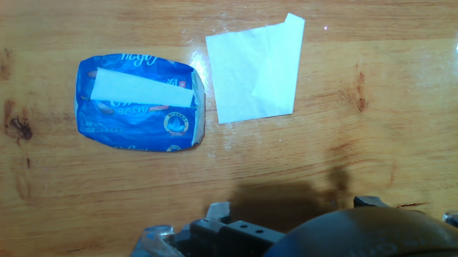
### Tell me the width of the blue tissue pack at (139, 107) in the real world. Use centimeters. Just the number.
15.1

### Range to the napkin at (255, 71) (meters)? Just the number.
0.423

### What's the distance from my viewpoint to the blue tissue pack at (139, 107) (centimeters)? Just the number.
38.5

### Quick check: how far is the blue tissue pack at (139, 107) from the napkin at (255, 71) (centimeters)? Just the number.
15.3

